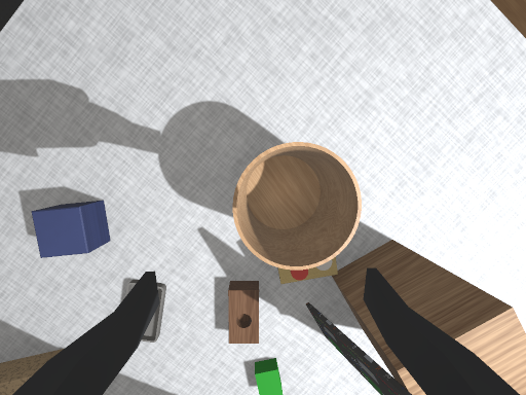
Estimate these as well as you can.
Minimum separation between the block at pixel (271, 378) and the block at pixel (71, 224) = 9.0 inches
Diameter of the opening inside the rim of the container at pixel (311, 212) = 3.7 inches
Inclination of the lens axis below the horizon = 83°
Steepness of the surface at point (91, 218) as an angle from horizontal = 90°
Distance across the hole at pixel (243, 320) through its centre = 0.7 inches
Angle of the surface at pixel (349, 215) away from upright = 1°
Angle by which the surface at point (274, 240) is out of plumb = 4°
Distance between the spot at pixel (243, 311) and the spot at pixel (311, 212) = 5.3 inches
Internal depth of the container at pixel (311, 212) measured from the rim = 4.1 inches
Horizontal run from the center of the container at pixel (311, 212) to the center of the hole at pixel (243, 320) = 5.9 inches
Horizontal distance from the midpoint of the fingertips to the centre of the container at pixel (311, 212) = 1.5 inches
